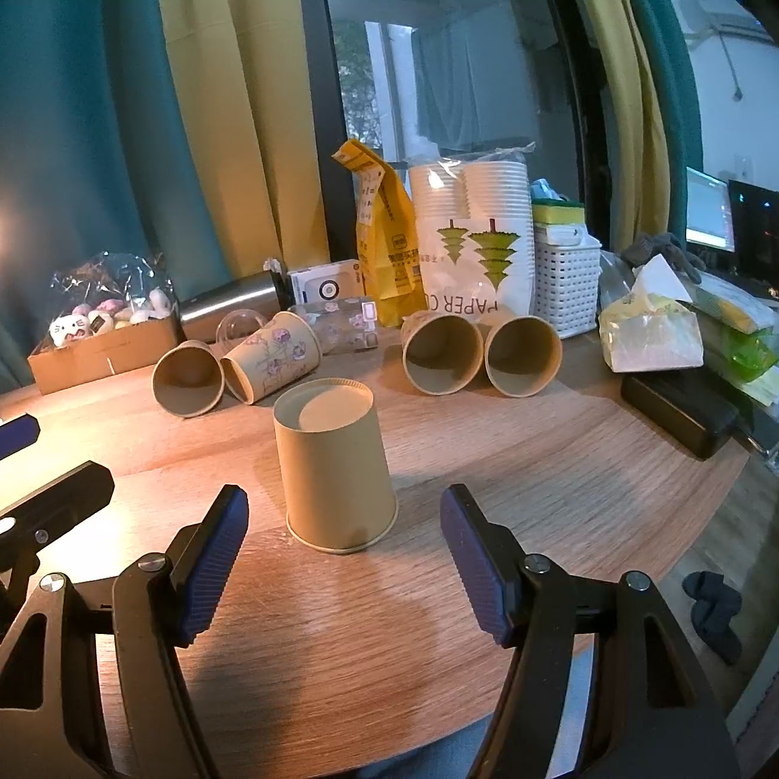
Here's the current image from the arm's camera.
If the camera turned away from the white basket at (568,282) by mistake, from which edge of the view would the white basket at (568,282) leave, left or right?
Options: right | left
right
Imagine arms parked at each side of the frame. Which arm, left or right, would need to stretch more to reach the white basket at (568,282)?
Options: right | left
left
